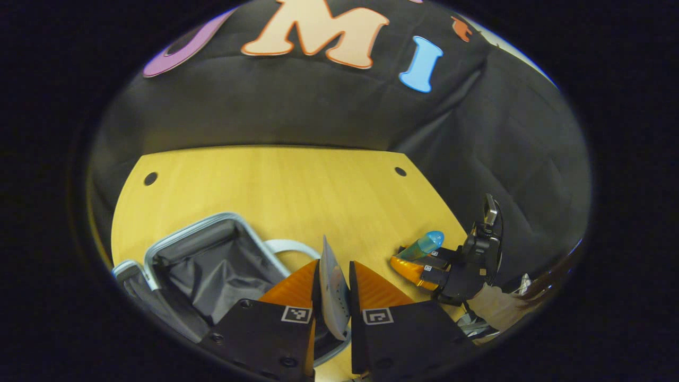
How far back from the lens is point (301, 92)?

358 millimetres

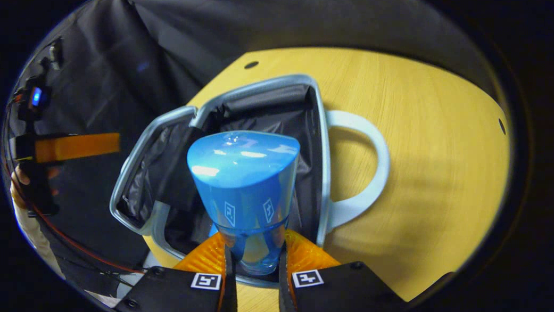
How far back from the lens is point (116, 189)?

233 millimetres

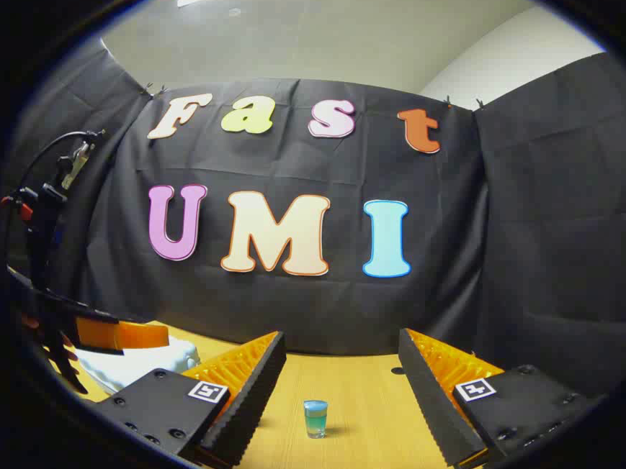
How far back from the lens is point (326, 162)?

889 millimetres

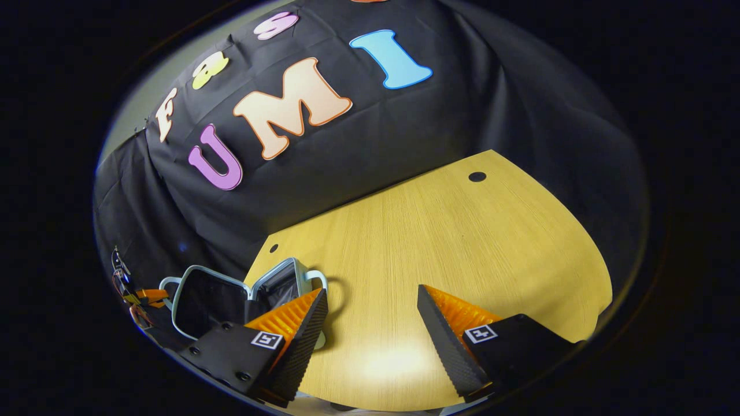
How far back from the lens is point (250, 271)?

713 millimetres

